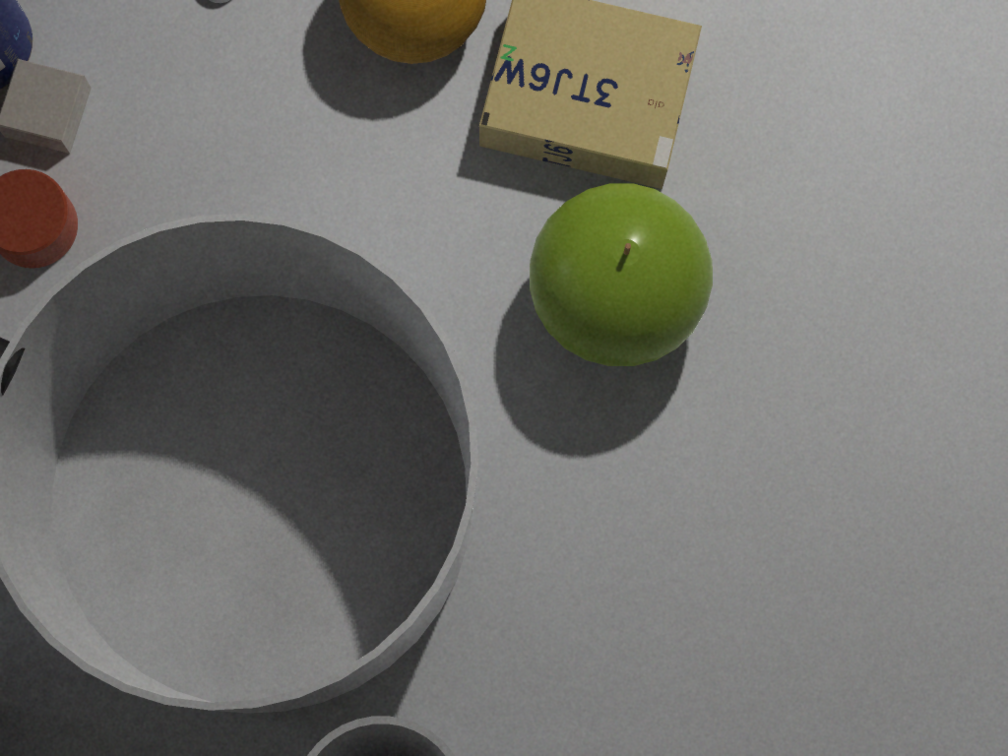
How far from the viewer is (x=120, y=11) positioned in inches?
36.35

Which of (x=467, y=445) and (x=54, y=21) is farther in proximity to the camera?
(x=54, y=21)

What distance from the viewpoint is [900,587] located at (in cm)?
86.8

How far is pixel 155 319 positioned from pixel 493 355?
15.6 centimetres

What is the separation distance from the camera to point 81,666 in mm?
745

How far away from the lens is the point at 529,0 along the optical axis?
0.89 meters

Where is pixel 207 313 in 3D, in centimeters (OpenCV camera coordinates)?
(-13.7, -3.0, 88.8)

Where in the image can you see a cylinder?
(34,219)

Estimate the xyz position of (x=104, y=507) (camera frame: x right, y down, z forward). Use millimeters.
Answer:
(-181, 59, 869)

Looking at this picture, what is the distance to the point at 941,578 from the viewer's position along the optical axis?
0.87 m

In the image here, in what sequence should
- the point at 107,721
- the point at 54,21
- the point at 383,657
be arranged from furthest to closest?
the point at 54,21
the point at 107,721
the point at 383,657

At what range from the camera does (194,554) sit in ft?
2.84

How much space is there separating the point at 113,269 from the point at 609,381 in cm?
23.4

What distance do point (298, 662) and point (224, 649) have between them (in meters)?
0.03

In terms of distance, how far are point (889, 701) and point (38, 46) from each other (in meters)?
0.50

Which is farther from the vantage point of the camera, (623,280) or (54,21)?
(54,21)

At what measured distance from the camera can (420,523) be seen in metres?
0.87

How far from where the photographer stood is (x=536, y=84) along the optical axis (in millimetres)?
885

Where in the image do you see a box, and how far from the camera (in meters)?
[590,88], 0.885 meters
